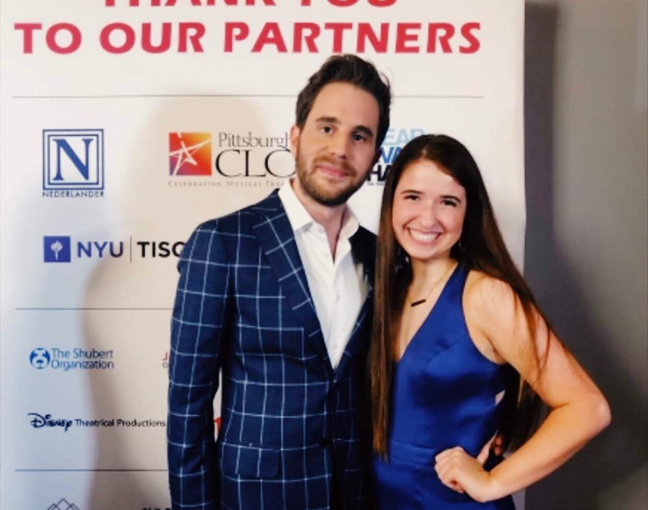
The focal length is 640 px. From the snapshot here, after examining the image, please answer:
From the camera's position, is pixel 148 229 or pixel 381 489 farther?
pixel 148 229

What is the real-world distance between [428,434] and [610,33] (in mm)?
1442

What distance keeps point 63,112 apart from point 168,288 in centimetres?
60

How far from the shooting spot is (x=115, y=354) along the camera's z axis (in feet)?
6.36

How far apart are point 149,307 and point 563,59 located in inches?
59.4

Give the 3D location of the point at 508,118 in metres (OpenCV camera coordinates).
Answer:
(0.53, -0.39, 1.85)

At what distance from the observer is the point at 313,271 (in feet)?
4.82

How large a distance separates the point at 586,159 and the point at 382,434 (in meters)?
1.19

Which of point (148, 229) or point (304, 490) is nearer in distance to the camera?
point (304, 490)

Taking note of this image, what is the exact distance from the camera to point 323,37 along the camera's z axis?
6.15 ft

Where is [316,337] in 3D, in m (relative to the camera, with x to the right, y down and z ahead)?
(-0.02, 0.18, 1.37)

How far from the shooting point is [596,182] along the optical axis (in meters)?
2.06

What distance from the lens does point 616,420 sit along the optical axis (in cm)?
210

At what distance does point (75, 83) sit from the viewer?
1.89 metres

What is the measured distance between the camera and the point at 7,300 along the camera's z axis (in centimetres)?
192

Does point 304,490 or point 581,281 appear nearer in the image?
point 304,490

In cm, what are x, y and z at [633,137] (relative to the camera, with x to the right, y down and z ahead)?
(99, -38, 205)

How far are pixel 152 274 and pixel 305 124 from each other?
689mm

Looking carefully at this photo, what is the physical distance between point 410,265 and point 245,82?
765 millimetres

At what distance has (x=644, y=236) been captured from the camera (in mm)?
2082

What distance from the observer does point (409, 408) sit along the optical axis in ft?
4.61
